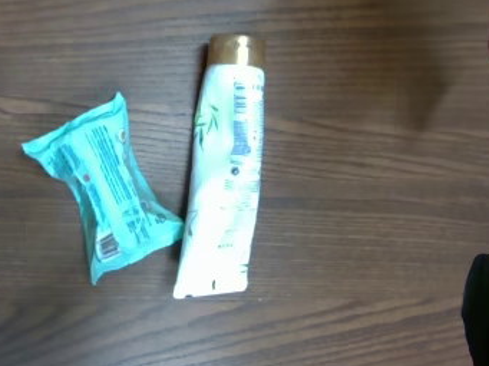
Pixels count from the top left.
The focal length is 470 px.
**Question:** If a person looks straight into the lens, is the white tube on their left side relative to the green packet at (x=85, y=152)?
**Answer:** yes

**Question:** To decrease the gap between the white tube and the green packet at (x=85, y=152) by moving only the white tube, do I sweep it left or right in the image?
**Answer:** left

